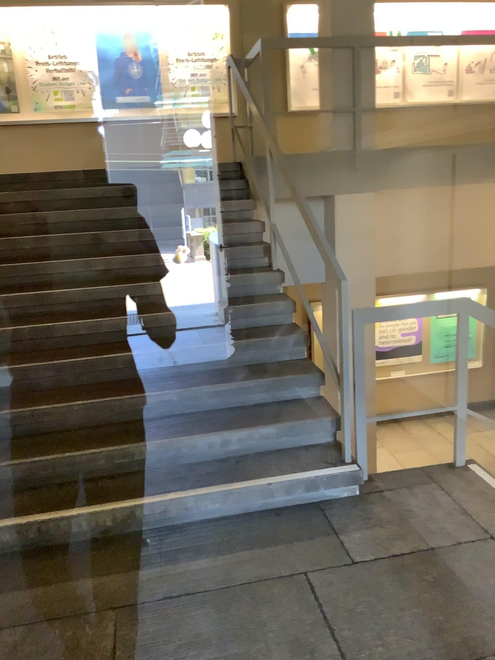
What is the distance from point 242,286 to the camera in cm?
389

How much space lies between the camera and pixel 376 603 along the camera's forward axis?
2.08 m

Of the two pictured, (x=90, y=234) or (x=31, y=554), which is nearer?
(x=90, y=234)

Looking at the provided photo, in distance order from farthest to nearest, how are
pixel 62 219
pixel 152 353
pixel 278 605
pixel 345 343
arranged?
pixel 152 353
pixel 345 343
pixel 278 605
pixel 62 219

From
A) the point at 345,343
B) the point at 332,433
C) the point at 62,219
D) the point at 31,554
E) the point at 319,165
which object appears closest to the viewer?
the point at 62,219

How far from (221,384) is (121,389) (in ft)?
5.87

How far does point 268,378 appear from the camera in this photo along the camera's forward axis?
3.27 meters

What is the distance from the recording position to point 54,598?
7.21ft

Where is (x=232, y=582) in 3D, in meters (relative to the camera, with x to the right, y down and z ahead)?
(-0.06, 1.06, 2.23)

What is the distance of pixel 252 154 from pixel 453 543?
10.7 ft

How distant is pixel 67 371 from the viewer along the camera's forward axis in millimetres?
1375

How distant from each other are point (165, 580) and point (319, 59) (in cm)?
414

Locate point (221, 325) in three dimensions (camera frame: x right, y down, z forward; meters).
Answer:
(-0.16, 0.01, 3.63)

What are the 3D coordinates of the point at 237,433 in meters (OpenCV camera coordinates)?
(-0.05, 0.60, 2.98)

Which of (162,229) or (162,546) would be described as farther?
(162,229)

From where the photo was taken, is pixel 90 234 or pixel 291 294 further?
pixel 291 294

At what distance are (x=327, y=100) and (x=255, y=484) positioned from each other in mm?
3417

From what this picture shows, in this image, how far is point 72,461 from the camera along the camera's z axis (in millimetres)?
2691

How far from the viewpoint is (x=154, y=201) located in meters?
4.73

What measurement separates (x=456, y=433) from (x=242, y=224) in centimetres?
230

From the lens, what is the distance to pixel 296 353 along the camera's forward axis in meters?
3.45

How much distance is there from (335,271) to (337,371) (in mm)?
578

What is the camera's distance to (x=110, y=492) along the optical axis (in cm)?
269
